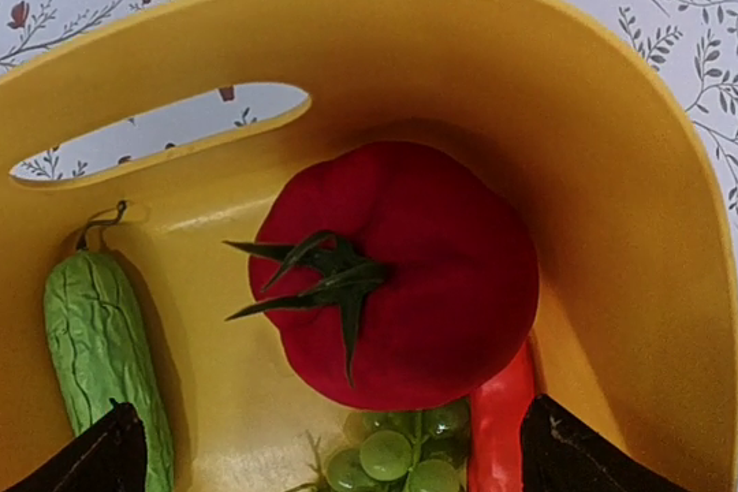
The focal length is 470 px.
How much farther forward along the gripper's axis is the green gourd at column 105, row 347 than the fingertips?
About 50 mm along the axis.
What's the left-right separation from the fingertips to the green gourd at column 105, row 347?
81 mm left, more or less.
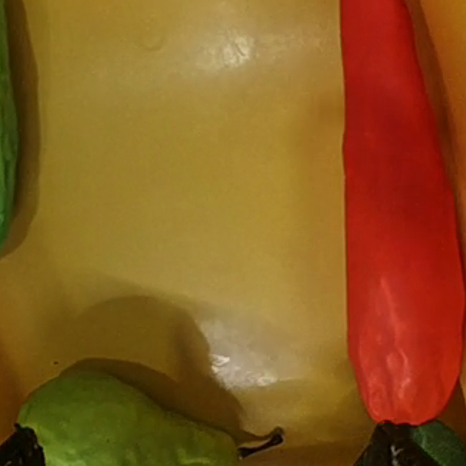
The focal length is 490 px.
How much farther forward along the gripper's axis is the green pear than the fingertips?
About 38 mm along the axis.
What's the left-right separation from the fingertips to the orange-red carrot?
58 mm right, more or less.
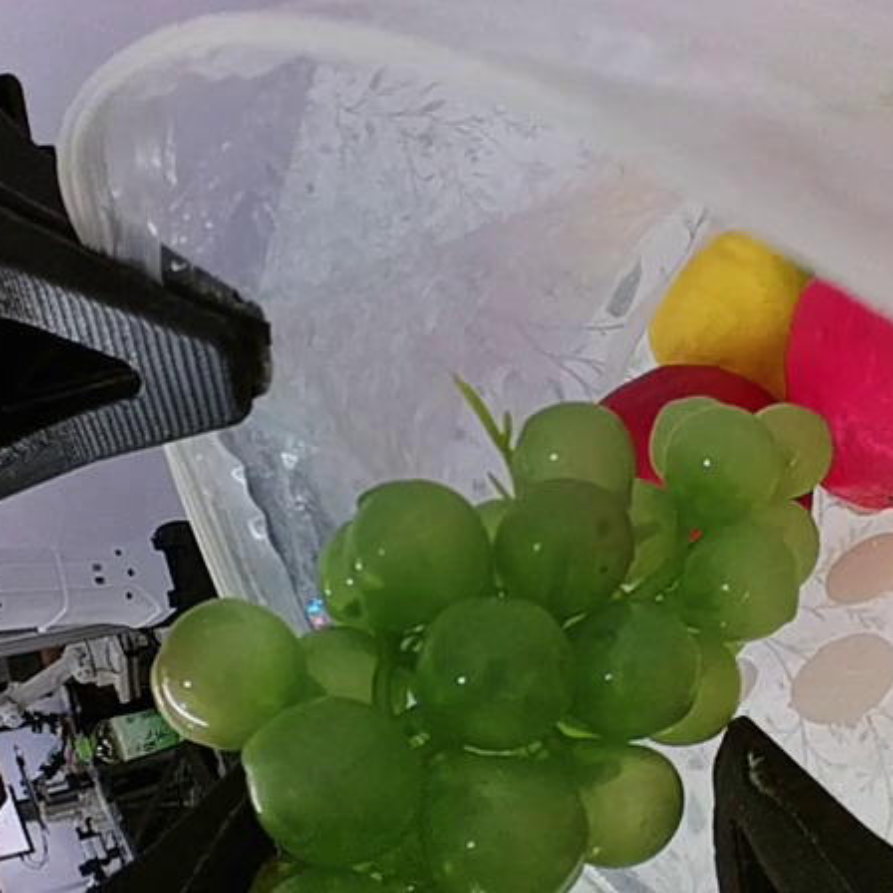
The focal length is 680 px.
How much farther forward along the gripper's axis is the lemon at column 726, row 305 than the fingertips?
About 152 mm along the axis.
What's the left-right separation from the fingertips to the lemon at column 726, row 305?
76 mm right, more or less.
